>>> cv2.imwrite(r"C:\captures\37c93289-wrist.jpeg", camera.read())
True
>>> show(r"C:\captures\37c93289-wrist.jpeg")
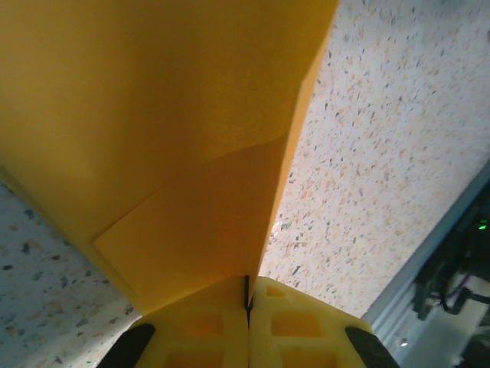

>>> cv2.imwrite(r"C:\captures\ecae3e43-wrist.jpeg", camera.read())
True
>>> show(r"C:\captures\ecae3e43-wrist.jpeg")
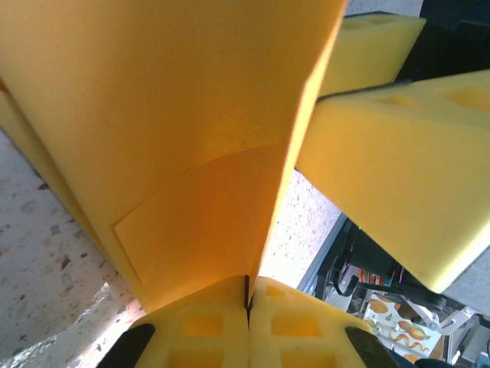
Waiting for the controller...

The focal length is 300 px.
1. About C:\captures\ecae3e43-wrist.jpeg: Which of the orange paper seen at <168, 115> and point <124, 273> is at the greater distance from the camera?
Point <124, 273>.
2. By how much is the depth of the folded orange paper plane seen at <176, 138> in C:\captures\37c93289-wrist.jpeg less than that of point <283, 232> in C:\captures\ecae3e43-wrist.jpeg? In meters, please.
0.113m.
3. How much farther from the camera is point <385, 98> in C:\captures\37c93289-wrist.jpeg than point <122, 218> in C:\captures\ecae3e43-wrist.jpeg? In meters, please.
0.074m.
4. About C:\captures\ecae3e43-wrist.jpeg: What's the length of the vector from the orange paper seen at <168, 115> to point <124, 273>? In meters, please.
0.047m.
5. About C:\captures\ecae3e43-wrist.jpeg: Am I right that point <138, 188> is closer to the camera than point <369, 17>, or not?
Yes.
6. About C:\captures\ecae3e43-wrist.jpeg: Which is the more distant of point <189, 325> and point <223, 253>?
Point <223, 253>.
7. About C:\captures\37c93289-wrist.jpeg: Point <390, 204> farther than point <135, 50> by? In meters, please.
0.118m.
